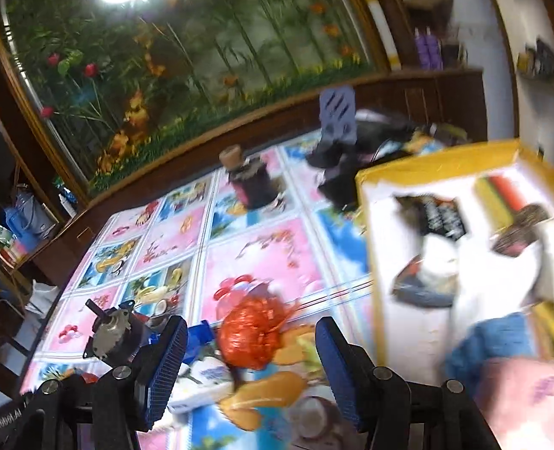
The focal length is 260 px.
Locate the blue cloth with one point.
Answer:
[484, 341]

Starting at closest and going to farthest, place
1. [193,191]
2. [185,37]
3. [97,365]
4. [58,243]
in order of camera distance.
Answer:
[97,365] → [193,191] → [185,37] → [58,243]

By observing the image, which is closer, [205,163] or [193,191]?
[193,191]

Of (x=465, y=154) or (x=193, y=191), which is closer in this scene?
(x=465, y=154)

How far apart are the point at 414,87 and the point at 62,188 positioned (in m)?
2.053

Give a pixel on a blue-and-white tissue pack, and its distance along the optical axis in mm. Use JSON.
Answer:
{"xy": [198, 380], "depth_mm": 155}

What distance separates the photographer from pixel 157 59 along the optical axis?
990mm

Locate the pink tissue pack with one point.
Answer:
(527, 388)

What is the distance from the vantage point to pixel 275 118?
3.869 feet

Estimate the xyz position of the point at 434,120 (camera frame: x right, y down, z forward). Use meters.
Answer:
(0.848, -0.574, 1.132)

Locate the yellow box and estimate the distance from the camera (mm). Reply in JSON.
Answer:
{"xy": [442, 162], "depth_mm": 252}

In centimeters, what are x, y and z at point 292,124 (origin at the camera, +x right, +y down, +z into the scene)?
(8.2, -48.9, 120.5)

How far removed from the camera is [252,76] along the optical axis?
1.153 meters

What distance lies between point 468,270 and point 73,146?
1697mm

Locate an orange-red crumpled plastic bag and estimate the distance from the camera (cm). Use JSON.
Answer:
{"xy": [254, 333], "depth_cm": 18.1}

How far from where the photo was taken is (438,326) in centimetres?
15.4

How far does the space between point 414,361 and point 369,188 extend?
0.630 feet

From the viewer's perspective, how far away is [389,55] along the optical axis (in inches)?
45.78

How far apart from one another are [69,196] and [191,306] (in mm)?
1519

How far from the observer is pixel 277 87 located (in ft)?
3.871

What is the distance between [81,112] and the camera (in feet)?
3.389

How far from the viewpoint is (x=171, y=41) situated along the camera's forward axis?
3.145 feet
